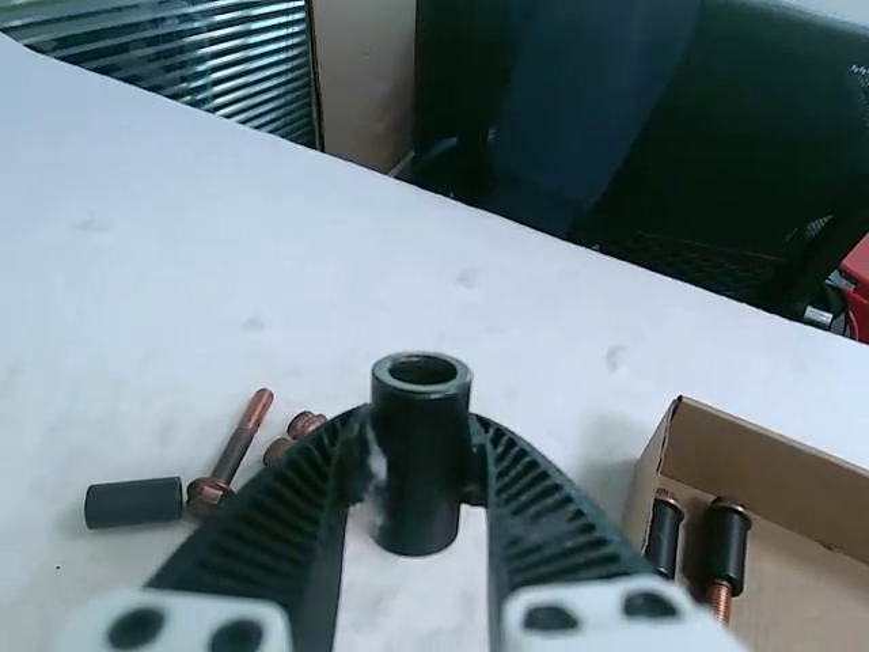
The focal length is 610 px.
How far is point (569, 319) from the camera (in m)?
0.433
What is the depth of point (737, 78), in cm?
60.1
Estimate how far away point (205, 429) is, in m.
0.305
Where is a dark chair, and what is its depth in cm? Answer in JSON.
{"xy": [733, 150], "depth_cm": 65.0}
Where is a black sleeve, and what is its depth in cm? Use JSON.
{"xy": [417, 450], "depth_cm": 11.9}
